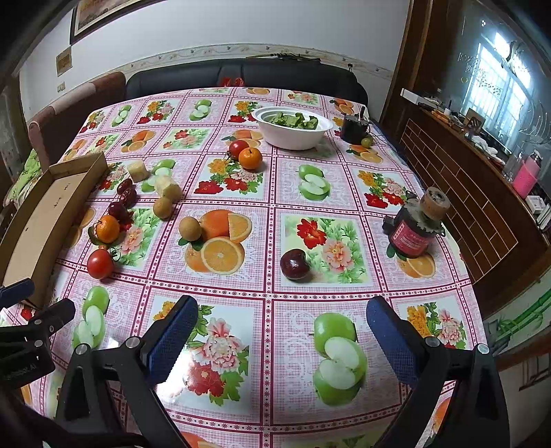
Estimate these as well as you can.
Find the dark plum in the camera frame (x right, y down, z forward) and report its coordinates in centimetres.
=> 1.3, 2.5, 19.5
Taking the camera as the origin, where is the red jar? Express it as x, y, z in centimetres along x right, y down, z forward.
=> 15.2, -0.8, 20.6
